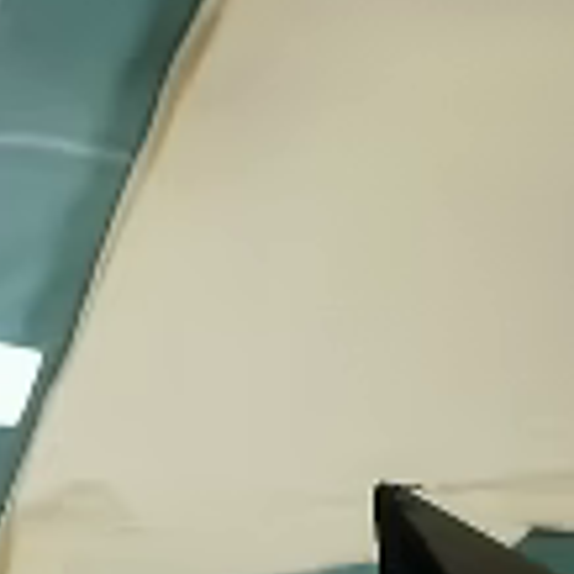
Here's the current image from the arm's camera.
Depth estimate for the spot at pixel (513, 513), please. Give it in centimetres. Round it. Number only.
35
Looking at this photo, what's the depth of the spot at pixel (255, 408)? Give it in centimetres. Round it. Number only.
28
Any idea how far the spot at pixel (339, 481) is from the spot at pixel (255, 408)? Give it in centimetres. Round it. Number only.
4
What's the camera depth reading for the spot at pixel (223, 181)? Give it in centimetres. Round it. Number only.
24
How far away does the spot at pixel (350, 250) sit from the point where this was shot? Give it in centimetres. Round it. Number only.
27
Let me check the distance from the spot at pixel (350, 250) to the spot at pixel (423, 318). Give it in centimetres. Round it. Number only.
3
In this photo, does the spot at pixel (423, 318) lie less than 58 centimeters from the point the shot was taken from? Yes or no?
yes
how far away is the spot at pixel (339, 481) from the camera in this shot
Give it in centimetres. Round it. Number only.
31
